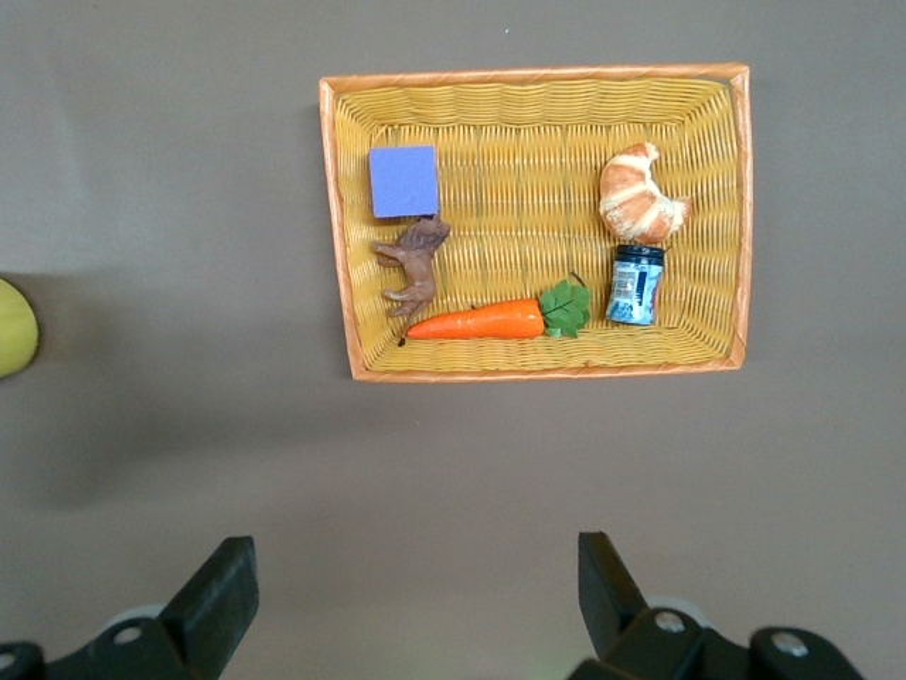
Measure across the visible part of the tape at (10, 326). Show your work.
True size: about 8.5 cm
Opposite edges: (20, 291), (20, 371)
Size in the image = 371 - 291 = 80 px
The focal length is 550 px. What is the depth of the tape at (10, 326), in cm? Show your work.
Distance from the camera = focal length * true size / size in the image = 550 * 8.5 / 80 = 58.4 cm
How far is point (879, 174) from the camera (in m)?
0.567
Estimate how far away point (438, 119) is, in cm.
54.1
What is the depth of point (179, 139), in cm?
55.6
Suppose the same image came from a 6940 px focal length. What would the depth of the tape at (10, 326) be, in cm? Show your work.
Distance from the camera = focal length * true size / size in the image = 6940 * 8.5 / 80 = 737.4 cm
